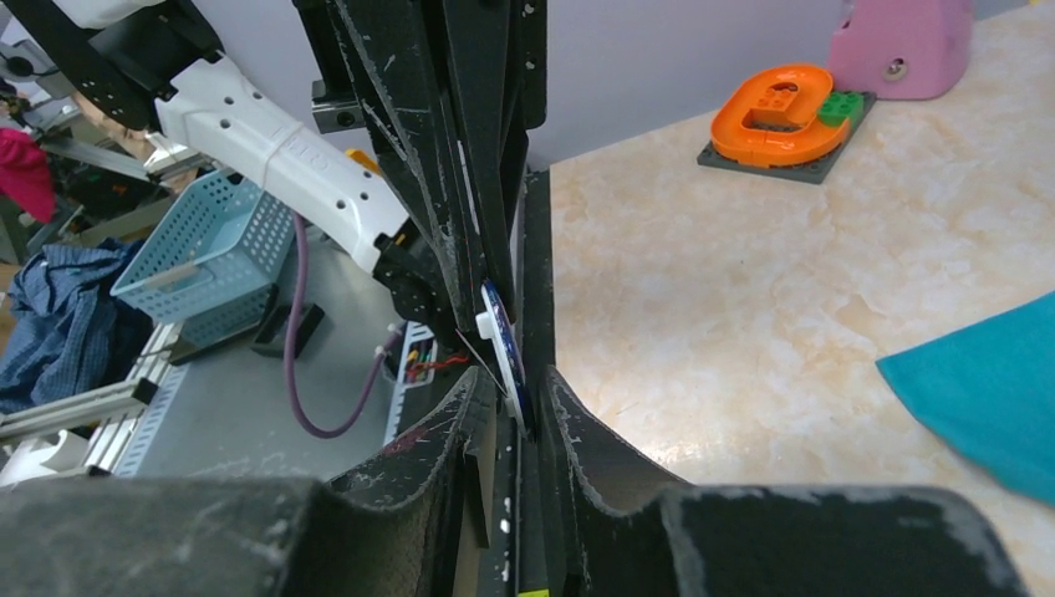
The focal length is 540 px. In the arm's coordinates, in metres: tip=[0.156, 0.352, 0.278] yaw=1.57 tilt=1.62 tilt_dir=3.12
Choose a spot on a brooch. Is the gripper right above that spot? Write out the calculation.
Brooch: at (503, 351)
Spot straight below the gripper: (513, 376)
Offset right in the picture ≈ 0.005 m
Offset up in the picture ≈ -0.008 m, ignoring height (the point only appears above the landing spot because of the viewpoint)
Picture right, in the arm's axes = (cos(yaw), sin(yaw)) = (cos(1.57), sin(1.57)) = (0.001, 1.000)
Picture up, in the arm's axes = (-sin(yaw), cos(yaw)) = (-1.000, 0.001)
Move = offset right · picture right + offset up · picture up = 0.005 · (0.001, 1.000) + (-0.008) · (-1.000, 0.001) = (0.008, 0.005) m
New position = tip + move = (0.156, 0.352) + (0.008, 0.005) = (0.164, 0.357) m
Length of the move = √(0.008² + 0.005²) = 0.009 m
Lined up (within 0.02 m)? 0.009 < 0.02, so yes
